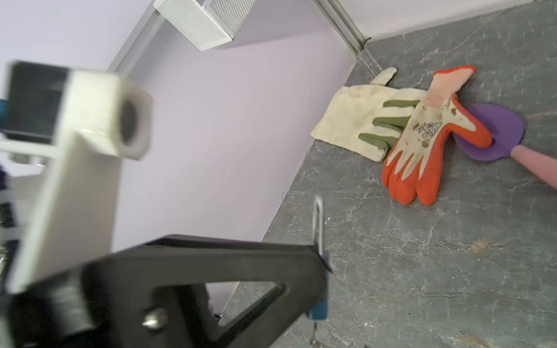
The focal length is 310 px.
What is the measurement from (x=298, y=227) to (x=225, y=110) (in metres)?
0.273

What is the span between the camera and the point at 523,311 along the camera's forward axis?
0.282 m

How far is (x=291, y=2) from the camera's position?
706mm

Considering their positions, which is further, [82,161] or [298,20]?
[298,20]

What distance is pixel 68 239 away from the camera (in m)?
0.125

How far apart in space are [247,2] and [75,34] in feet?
0.919

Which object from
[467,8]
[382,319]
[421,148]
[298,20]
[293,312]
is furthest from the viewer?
[298,20]

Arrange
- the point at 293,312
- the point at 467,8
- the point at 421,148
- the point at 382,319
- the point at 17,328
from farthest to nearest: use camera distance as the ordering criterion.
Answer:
the point at 467,8 → the point at 421,148 → the point at 382,319 → the point at 293,312 → the point at 17,328

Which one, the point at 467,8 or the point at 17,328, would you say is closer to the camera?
the point at 17,328

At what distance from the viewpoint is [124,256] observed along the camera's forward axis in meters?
0.110

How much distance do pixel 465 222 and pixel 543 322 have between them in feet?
0.410

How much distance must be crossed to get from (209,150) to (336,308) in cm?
38.3

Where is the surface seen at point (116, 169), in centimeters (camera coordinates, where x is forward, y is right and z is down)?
(15.0, -7.5, -0.1)

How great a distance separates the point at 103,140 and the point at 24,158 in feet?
0.097

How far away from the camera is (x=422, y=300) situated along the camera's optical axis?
14.14 inches

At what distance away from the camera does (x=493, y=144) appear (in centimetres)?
38.1

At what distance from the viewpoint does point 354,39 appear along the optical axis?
0.777m

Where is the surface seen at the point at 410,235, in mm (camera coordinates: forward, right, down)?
(413, 186, 81)

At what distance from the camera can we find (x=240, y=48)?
2.170ft

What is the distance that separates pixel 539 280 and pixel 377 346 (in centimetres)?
19.4

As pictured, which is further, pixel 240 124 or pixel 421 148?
pixel 240 124

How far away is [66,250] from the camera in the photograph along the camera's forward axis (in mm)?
124

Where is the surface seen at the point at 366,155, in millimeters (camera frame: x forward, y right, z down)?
(549, 161, -30)
